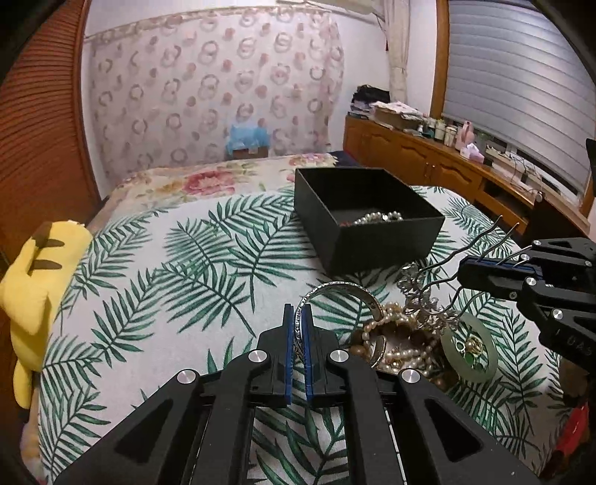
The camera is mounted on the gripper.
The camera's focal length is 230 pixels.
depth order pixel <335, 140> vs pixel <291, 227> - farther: Pixel <335, 140>
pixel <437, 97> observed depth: 1.3 m
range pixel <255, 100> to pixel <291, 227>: 1.9 m
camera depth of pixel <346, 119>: 2.0 m
